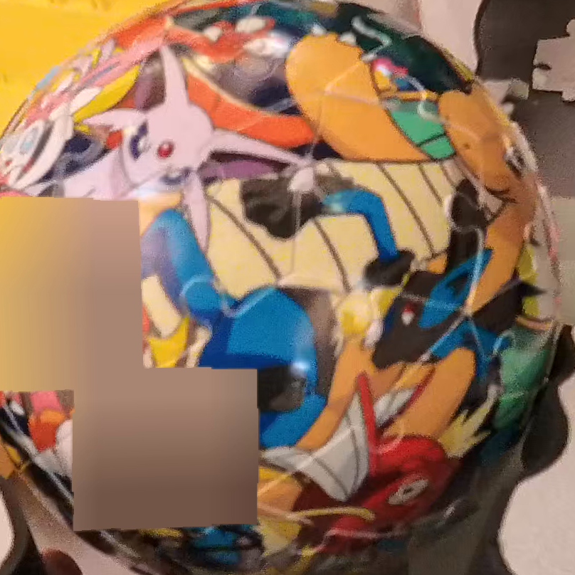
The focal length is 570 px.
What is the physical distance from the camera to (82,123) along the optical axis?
0.291 feet

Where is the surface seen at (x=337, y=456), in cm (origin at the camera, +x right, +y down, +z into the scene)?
(0.7, 2.5, 8.2)

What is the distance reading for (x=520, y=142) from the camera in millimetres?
104

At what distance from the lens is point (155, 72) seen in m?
0.09

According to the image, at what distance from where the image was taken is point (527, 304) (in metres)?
0.09

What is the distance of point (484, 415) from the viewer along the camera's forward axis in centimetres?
9.0

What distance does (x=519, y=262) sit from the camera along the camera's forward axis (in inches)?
3.61

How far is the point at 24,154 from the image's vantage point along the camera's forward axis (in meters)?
0.09

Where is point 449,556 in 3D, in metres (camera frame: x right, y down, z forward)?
(0.048, 0.082, 0.168)

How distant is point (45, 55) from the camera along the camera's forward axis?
27.5cm

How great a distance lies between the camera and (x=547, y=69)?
0.25 m
